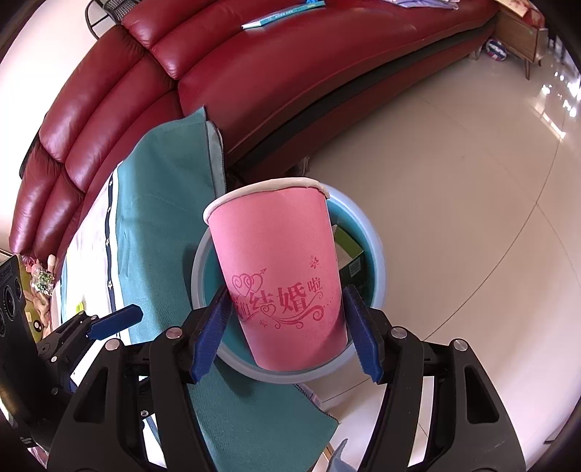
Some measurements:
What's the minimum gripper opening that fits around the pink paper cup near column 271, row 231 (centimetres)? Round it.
Roughly 5 centimetres.
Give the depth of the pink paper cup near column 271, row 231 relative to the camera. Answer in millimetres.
The depth is 90 millimetres.
